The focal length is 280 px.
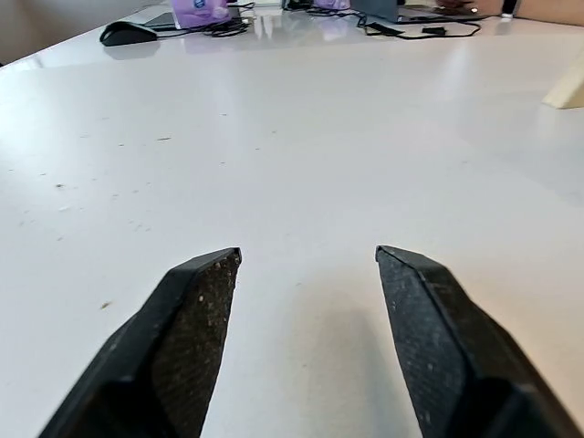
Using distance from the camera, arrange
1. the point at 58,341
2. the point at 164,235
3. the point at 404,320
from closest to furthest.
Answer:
the point at 404,320 < the point at 58,341 < the point at 164,235

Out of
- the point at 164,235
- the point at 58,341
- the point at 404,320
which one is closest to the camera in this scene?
the point at 404,320

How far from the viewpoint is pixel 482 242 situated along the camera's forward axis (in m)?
0.14

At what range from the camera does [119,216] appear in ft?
0.54

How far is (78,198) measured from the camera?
0.588 feet

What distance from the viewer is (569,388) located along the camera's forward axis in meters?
0.09

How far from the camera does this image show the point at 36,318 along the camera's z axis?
116mm

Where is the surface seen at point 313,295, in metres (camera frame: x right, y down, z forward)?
(0.006, 0.026, 0.123)

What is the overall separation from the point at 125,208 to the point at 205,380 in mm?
141

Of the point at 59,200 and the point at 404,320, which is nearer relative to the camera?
the point at 404,320

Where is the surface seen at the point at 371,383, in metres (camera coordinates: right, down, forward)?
(0.025, 0.052, 0.097)

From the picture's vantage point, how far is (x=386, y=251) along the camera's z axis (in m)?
0.10

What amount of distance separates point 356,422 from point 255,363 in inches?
1.53

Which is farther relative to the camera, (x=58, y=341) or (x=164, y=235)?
(x=164, y=235)

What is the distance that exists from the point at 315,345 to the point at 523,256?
0.11m

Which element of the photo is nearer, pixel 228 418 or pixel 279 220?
pixel 228 418

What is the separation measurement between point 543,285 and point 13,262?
0.840ft

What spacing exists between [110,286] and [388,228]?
0.14 meters

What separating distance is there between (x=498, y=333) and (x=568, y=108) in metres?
0.35

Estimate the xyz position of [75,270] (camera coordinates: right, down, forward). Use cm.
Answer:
(-11.0, 1.7, 13.5)

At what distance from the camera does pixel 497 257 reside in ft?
0.45

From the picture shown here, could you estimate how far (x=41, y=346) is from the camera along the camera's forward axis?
10.7 centimetres

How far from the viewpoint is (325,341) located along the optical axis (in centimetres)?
10.8
